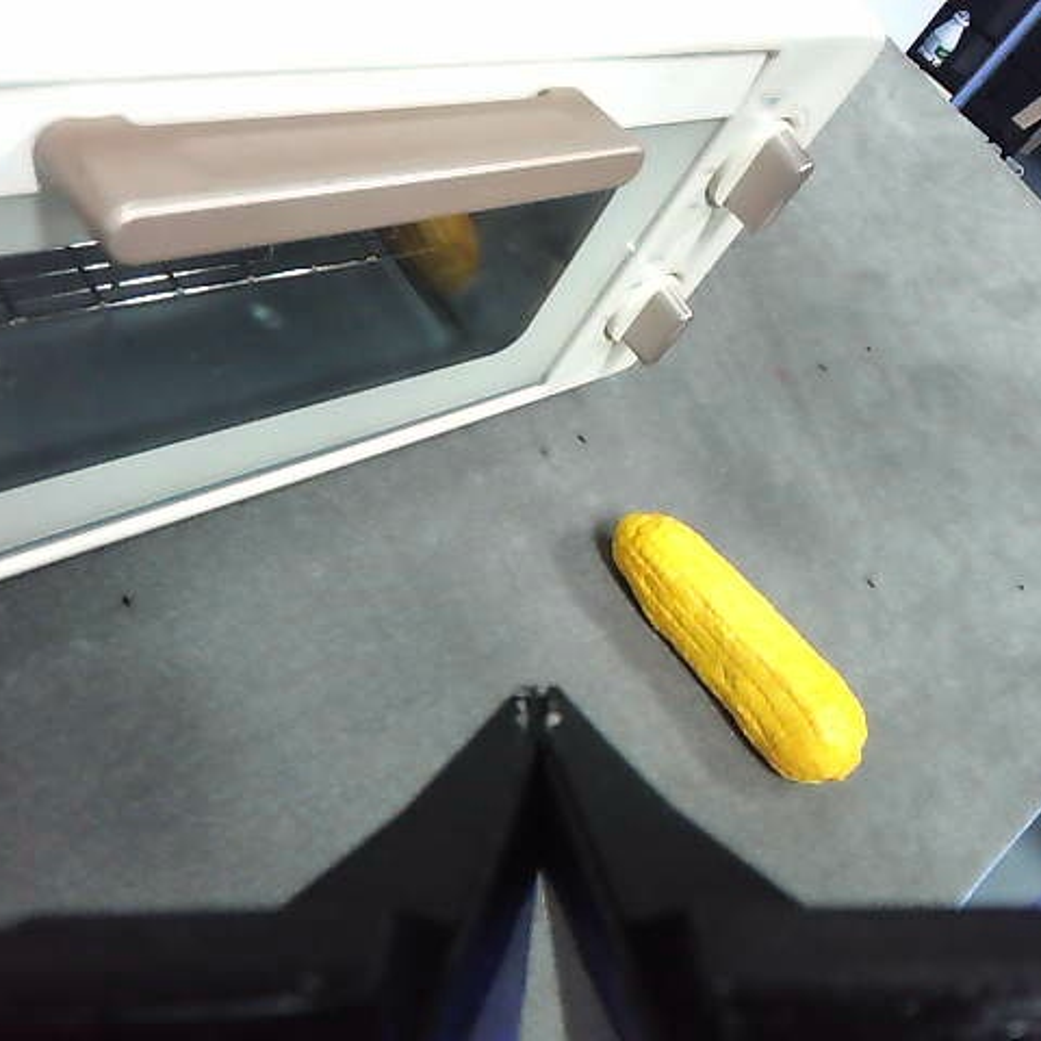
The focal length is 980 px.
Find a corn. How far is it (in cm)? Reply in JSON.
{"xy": [738, 643], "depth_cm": 39.5}
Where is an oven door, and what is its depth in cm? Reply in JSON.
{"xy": [196, 348], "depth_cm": 32.3}
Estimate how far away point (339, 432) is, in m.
0.346
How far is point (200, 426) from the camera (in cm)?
29.5
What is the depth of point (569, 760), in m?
0.106
